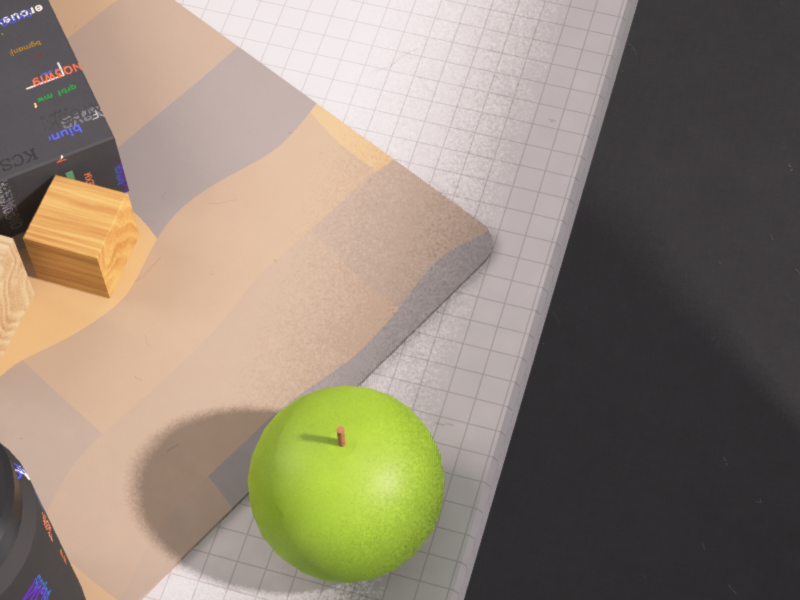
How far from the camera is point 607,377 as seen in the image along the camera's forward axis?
1.40 meters

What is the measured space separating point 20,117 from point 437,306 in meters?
0.17

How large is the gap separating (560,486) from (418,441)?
78.8 cm

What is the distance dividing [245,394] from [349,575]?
9.6 centimetres

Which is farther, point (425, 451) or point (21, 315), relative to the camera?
point (21, 315)

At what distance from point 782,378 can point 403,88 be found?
757 mm

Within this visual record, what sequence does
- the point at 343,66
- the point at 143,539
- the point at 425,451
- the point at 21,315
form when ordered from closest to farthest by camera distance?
the point at 425,451
the point at 143,539
the point at 21,315
the point at 343,66

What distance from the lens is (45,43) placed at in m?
0.68

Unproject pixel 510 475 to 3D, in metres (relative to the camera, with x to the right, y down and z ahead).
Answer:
(0.085, 0.136, 1.355)

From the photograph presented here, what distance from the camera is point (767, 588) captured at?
51.30 inches

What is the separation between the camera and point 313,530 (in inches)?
22.14

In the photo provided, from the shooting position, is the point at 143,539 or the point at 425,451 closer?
the point at 425,451

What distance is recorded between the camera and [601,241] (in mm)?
1462

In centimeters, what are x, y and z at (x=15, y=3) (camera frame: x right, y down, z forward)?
(-15.2, -11.7, 69.1)

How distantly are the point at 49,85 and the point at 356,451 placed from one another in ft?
0.68

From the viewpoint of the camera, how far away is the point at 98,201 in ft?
2.13

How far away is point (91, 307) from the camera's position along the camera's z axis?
0.66 meters

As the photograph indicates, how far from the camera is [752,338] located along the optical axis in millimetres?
1412

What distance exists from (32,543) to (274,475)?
89 millimetres

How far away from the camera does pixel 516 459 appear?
1361mm

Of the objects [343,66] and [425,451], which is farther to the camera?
[343,66]

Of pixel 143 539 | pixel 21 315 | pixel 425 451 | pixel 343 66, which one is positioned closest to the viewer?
pixel 425 451

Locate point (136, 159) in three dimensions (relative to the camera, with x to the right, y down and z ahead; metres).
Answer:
(-0.105, -0.056, 0.697)
